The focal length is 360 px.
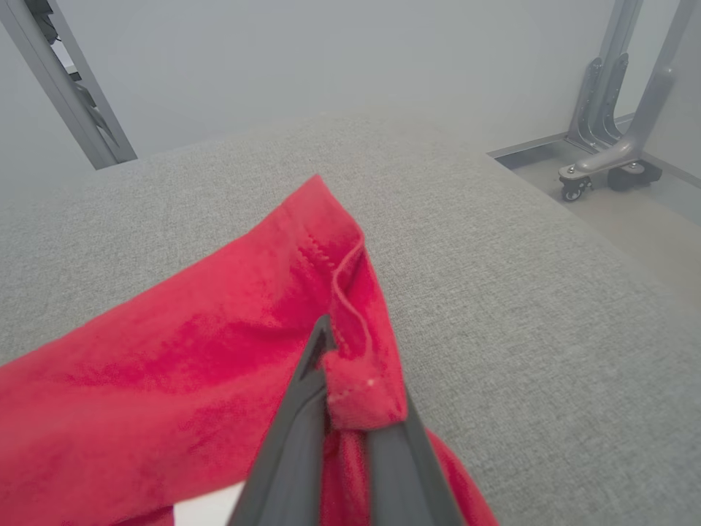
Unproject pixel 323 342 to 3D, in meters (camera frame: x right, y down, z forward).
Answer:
(-0.007, 0.019, 0.088)

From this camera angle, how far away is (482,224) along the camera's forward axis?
8.38 inches

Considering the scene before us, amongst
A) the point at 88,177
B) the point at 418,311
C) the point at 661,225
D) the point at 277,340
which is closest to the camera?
the point at 277,340

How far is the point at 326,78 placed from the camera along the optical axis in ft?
2.04

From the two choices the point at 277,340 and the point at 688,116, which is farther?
the point at 688,116

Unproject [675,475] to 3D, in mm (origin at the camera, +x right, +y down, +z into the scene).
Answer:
(102, 67, 111)

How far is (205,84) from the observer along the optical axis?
57.0 centimetres

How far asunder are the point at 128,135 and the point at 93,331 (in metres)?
0.56

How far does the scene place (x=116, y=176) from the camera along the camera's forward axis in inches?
12.16

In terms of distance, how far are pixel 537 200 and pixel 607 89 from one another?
802mm

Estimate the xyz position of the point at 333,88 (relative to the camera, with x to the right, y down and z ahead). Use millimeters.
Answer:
(-31, -309, 637)

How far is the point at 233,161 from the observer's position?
299mm

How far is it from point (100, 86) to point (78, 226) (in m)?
0.42

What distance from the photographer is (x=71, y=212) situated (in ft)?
0.86

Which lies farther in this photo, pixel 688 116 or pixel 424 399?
pixel 688 116

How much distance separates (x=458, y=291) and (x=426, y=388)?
0.181 feet

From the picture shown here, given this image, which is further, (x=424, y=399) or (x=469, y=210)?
(x=469, y=210)

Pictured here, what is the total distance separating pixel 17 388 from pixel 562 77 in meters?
0.96

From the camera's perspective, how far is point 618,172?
803 millimetres

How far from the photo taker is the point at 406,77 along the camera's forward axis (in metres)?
0.67

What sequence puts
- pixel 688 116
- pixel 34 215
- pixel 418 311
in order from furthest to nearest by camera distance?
pixel 688 116 → pixel 34 215 → pixel 418 311

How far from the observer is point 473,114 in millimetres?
756

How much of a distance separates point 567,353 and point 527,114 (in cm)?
80.6
